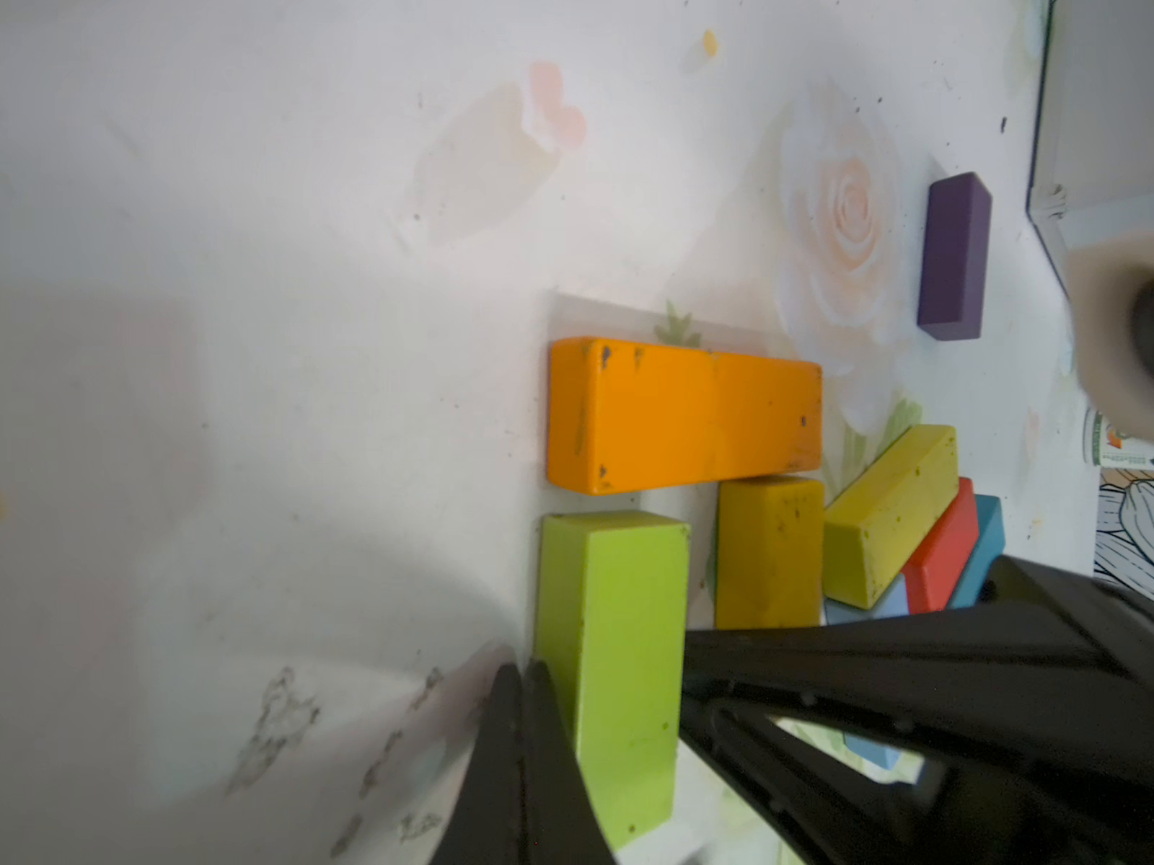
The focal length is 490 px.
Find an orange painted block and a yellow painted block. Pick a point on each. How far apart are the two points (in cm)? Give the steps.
Orange painted block: at (660, 416), depth ≈ 9.9 cm
Yellow painted block: at (770, 509), depth ≈ 12.3 cm
Offset across the image ≈ 4.1 cm
Depth offset = 12.3 − 9.9 = 2.4 cm
Distance = √(offset across the image² + depth offset²) = √(4.1² + 2.4²) = 4.8 cm
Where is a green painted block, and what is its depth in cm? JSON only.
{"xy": [611, 581], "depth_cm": 9.1}
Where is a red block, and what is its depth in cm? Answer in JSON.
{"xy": [934, 569], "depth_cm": 18.8}
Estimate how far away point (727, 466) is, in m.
0.112
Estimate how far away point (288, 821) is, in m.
0.075
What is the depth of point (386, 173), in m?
0.080
